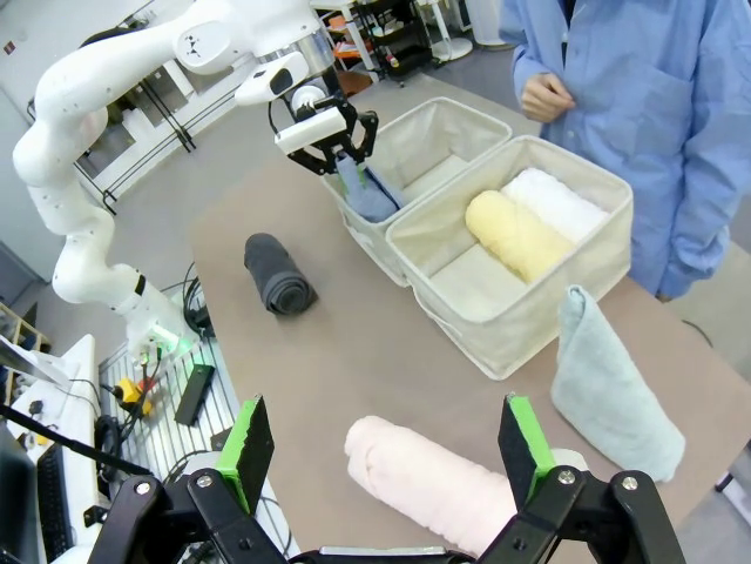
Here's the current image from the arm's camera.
Sliding the pink roll seen at x=441, y=490 over to the white roll seen at x=538, y=190 would move it in the image in this vertical direction: up.
For the dark grey towel seen at x=288, y=294 to get to the yellow roll seen at x=528, y=246, it must be dragged across the image to the right.
toward the dark grey towel seen at x=288, y=294, the camera-relative depth direction for the pink roll seen at x=441, y=490: farther
